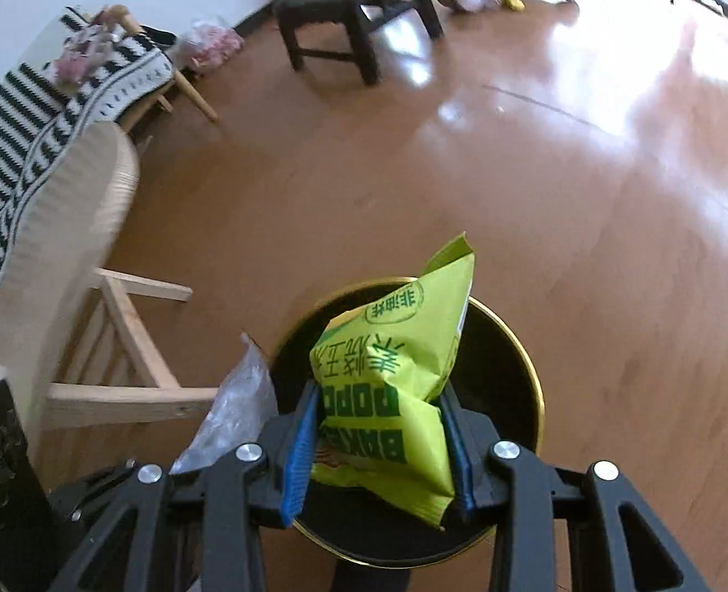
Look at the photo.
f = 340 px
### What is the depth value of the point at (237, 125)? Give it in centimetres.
Along the camera's viewing axis, the point at (237, 125) is 98.4cm out.

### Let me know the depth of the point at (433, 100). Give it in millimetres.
The z-distance from the camera to the point at (433, 100) is 727mm.

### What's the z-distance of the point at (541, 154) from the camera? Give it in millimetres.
Along the camera's viewing axis, the point at (541, 154) is 579mm out.

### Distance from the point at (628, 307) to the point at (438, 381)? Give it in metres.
The distance from the point at (438, 381) to the point at (628, 307) is 0.526m.

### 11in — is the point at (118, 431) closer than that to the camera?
no

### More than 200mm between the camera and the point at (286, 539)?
yes

